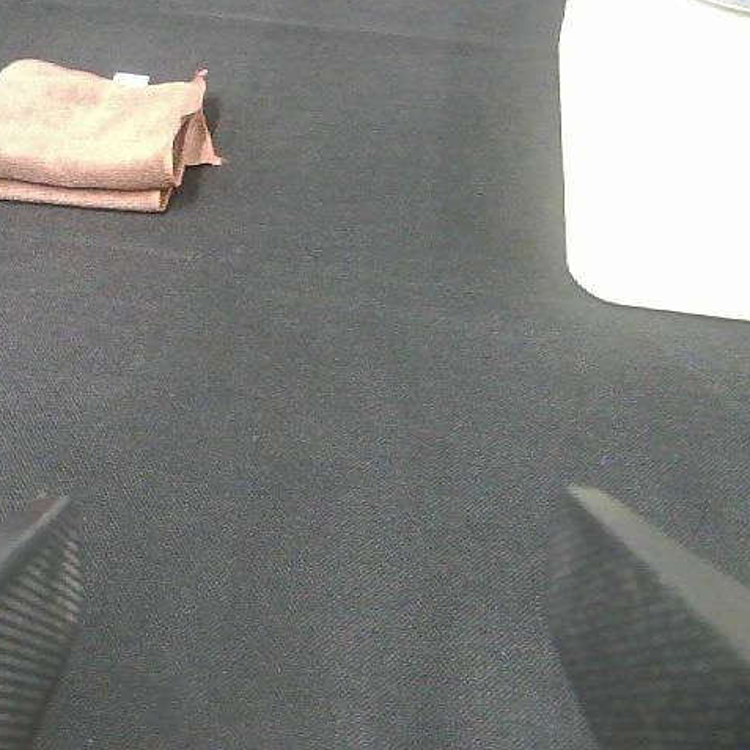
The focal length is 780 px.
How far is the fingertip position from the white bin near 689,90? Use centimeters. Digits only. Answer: 31.6
